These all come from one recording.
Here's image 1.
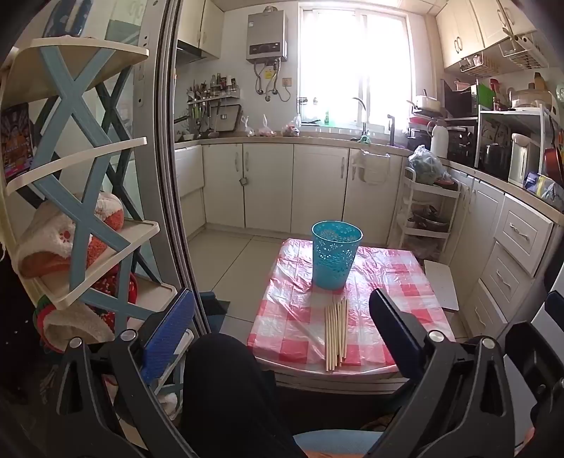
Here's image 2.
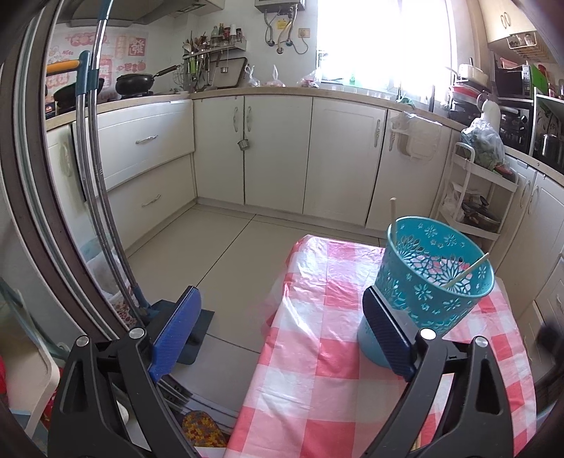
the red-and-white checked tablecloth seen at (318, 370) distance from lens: 0.21 meters
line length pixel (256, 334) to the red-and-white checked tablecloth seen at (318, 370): 0.53 meters
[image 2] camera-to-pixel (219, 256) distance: 1.02 meters
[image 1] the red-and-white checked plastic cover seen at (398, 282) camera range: 0.58 meters
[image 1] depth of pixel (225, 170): 1.55 meters
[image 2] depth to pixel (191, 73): 1.28 meters
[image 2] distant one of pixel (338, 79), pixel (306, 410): Pixel (338, 79)
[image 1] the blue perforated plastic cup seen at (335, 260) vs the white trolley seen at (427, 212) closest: The blue perforated plastic cup
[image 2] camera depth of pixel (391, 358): 0.07 meters
